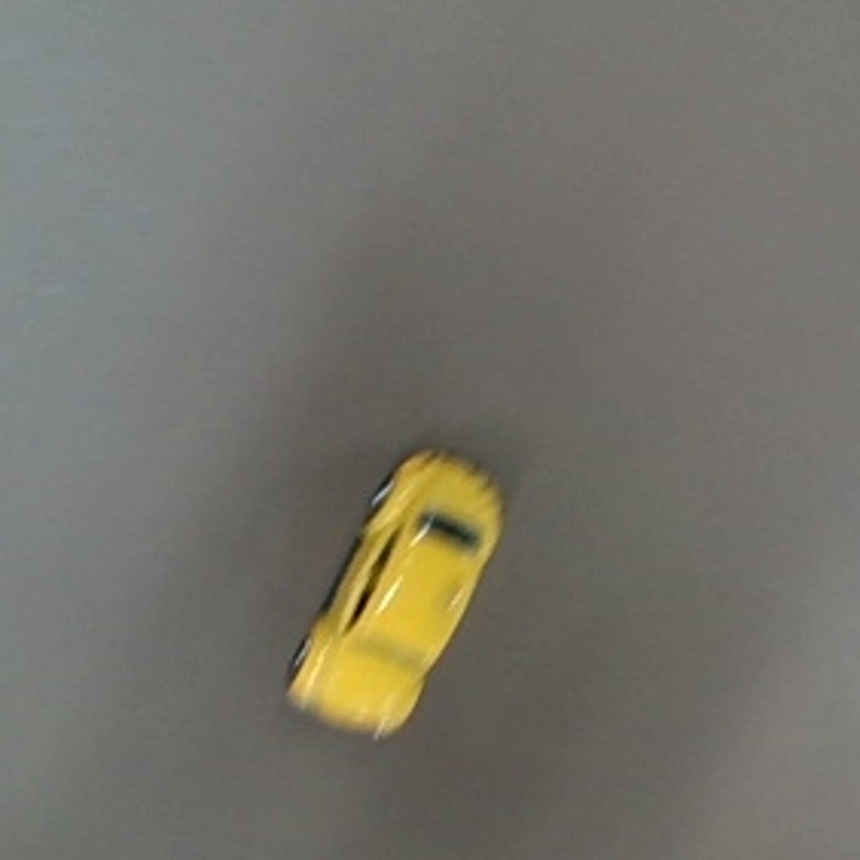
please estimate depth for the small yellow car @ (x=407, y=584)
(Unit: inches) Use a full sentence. The range from the camera to the small yellow car @ (x=407, y=584) is 16.5 inches.
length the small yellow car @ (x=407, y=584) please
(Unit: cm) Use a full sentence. In real life, the small yellow car @ (x=407, y=584) is about 10.8 centimetres long.
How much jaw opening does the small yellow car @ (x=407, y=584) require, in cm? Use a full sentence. The width of the small yellow car @ (x=407, y=584) is 4.5 centimetres.
